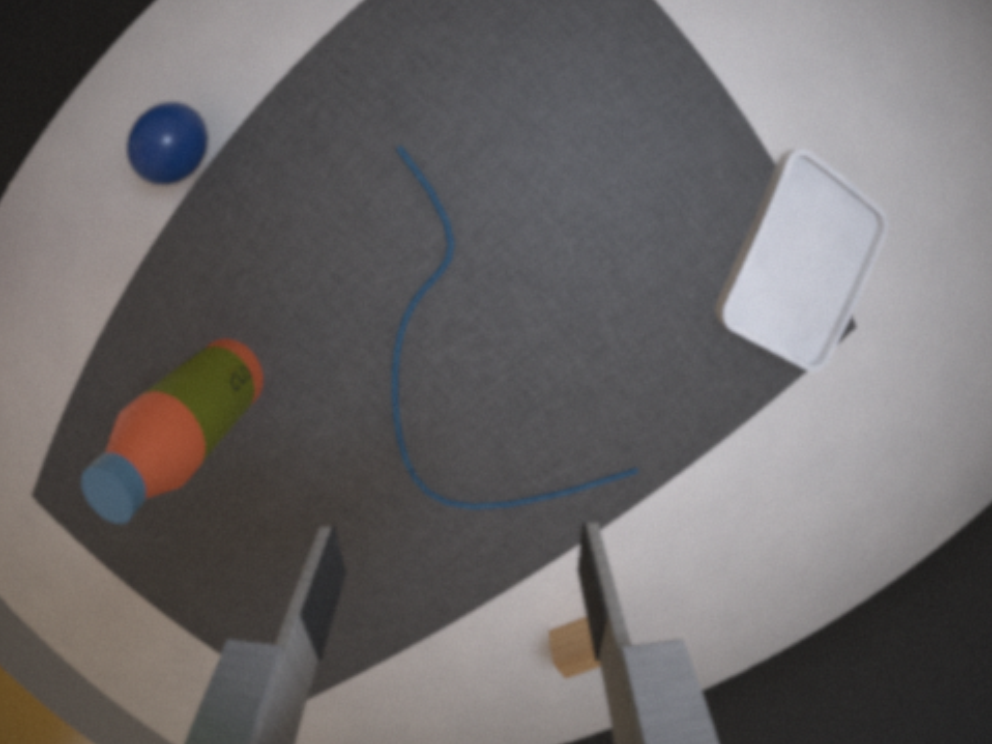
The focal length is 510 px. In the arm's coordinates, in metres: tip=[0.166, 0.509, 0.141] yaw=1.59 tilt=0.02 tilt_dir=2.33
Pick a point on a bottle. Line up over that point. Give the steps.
Bottle: at (172, 430)
Going straight down, the gripper lands at: (468, 344)
Offset right in the picture ≈ -0.140 m
Offset up in the picture ≈ 0.001 m
Picture right, in the arm's axes = (cos(yaw), sin(yaw)) = (cos(1.59), sin(1.59)) = (-0.019, 1.000)
Picture up, in the arm's axes = (-sin(yaw), cos(yaw)) = (-1.000, -0.019)
Move = offset right × picture right + offset up × picture up = -0.140 × (-0.019, 1.000) + 0.001 × (-1.000, -0.019) = (0.002, -0.140) m
Target = tip + move = (0.166, 0.509) + (0.002, -0.140) = (0.168, 0.369) m
Distance to move = √(0.002² + (-0.140)²) = 0.140 m
Lined up before moving (within 0.02 m)? 0.140 ≥ 0.02, so no
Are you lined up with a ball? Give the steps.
Ball: at (166, 144)
Going straight down, the gripper lands at: (468, 344)
Offset right in the picture ≈ -0.151 m
Offset up in the picture ≈ 0.137 m
Picture right, in the arm's axes = (cos(yaw), sin(yaw)) = (cos(1.59), sin(1.59)) = (-0.019, 1.000)
Picture up, in the arm's axes = (-sin(yaw), cos(yaw)) = (-1.000, -0.019)
Move = offset right × picture right + offset up × picture up = -0.151 × (-0.019, 1.000) + 0.137 × (-1.000, -0.019) = (-0.134, -0.154) m
Target = tip + move = (0.166, 0.509) + (-0.134, -0.154) = (0.032, 0.355) m
Distance to move = √((-0.134)² + (-0.154)²) = 0.204 m
Lined up (within 0.02 m)? 0.204 ≥ 0.02, so no
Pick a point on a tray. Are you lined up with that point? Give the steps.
Tray: at (802, 262)
Going straight down, the gripper lands at: (468, 344)
Offset right in the picture ≈ 0.217 m
Offset up in the picture ≈ 0.055 m
Picture right, in the arm's axes = (cos(yaw), sin(yaw)) = (cos(1.59), sin(1.59)) = (-0.019, 1.000)
Picture up, in the arm's axes = (-sin(yaw), cos(yaw)) = (-1.000, -0.019)
Move = offset right × picture right + offset up × picture up = 0.217 × (-0.019, 1.000) + 0.055 × (-1.000, -0.019) = (-0.059, 0.216) m
Target = tip + move = (0.166, 0.509) + (-0.059, 0.216) = (0.107, 0.725) m
Distance to move = √((-0.059)² + 0.216²) = 0.224 m
Lined up (within 0.02 m)? 0.224 ≥ 0.02, so no
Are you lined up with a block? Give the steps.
Block: at (572, 649)
Going straight down, the gripper lands at: (468, 344)
Offset right in the picture ≈ 0.073 m
Offset up in the picture ≈ -0.253 m
Picture right, in the arm's axes = (cos(yaw), sin(yaw)) = (cos(1.59), sin(1.59)) = (-0.019, 1.000)
Picture up, in the arm's axes = (-sin(yaw), cos(yaw)) = (-1.000, -0.019)
Move = offset right × picture right + offset up × picture up = 0.073 × (-0.019, 1.000) + (-0.253) × (-1.000, -0.019) = (0.252, 0.078) m
Target = tip + move = (0.166, 0.509) + (0.252, 0.078) = (0.418, 0.587) m
Distance to move = √(0.252² + 0.078²) = 0.264 m
Lined up (within 0.02 m)? 0.264 ≥ 0.02, so no
